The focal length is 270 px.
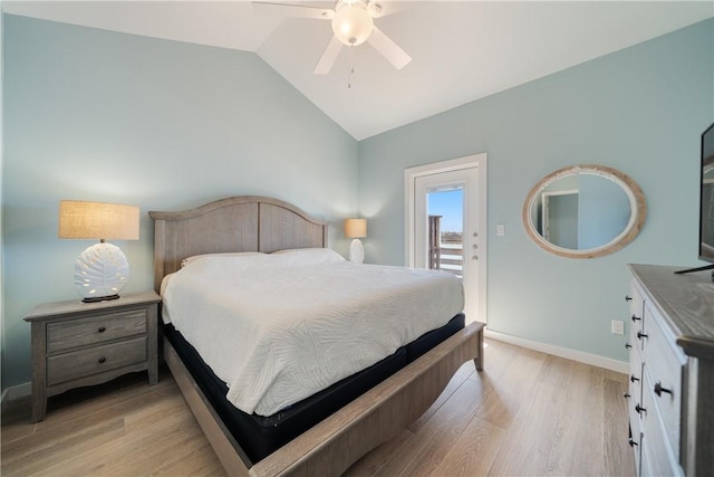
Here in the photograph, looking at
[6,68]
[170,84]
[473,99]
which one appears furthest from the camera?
[473,99]

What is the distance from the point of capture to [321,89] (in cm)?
331

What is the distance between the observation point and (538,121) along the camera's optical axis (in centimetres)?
254

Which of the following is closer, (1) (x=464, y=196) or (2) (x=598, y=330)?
(2) (x=598, y=330)

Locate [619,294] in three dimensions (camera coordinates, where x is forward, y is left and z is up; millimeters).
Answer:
(2174, -2139, -454)

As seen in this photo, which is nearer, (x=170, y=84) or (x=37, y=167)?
(x=37, y=167)

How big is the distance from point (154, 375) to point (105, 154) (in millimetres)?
1793

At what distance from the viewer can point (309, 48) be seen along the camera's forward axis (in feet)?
8.91

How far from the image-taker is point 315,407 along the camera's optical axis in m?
1.08

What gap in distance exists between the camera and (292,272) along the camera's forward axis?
90.3 inches

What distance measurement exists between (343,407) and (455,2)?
9.09 feet

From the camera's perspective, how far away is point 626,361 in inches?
84.2

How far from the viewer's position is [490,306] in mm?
2869

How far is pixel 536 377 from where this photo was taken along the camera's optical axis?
2.10 m

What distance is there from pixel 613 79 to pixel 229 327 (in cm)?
328

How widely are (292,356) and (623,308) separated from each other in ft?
8.74

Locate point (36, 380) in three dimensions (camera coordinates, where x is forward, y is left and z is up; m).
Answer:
(1.60, 1.92, -0.85)

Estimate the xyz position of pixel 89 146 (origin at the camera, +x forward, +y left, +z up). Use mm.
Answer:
(2104, 2105, 721)

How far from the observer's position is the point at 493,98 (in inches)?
110

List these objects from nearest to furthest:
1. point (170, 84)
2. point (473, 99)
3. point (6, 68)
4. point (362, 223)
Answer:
point (6, 68)
point (170, 84)
point (473, 99)
point (362, 223)

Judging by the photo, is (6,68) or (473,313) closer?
(6,68)

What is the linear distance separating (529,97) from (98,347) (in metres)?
4.06

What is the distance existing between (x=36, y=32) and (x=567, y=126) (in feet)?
13.9
